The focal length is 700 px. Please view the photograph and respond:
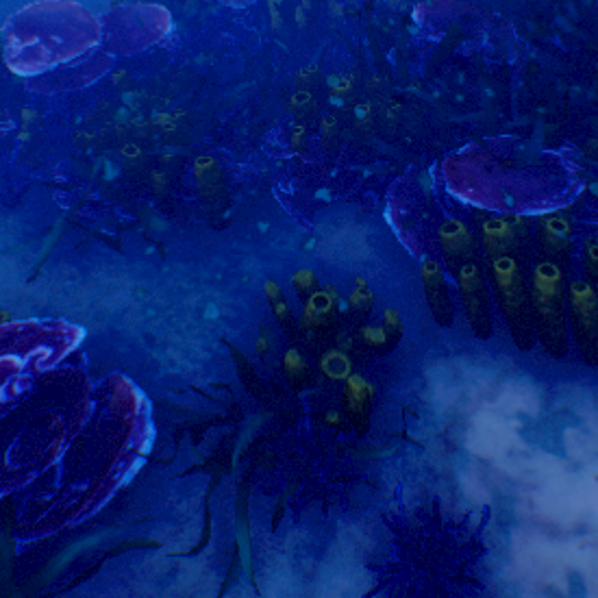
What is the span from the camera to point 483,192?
175 inches

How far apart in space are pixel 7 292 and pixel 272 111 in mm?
2690

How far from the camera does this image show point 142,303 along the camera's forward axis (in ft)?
16.6

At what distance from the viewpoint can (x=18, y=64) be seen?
5.83 meters

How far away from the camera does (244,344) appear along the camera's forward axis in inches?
189

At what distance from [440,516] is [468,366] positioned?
90 cm

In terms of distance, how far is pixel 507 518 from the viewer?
395 cm

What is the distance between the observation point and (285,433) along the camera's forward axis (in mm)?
4454

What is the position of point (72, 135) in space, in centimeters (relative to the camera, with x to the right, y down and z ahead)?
(-181, -134, 562)

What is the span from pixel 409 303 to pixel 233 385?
4.22 ft

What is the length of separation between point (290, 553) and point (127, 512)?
3.11 ft

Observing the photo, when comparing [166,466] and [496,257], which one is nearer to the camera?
[496,257]

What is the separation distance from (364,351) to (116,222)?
2201 millimetres

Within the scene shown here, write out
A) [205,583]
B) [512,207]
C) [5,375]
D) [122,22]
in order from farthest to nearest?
[122,22] → [512,207] → [205,583] → [5,375]

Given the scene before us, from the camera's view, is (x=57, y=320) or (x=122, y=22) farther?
(x=122, y=22)

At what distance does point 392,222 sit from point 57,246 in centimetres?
252

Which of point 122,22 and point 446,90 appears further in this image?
point 122,22

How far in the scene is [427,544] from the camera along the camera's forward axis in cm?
390

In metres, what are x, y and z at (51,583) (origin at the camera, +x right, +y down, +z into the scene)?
(-1.17, 1.30, 3.82)

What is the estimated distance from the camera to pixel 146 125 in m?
5.31

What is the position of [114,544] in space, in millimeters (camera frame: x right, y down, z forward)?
(-974, 1263, 4218)

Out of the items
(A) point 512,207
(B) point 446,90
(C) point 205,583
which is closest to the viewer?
(C) point 205,583

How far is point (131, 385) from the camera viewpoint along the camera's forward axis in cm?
426
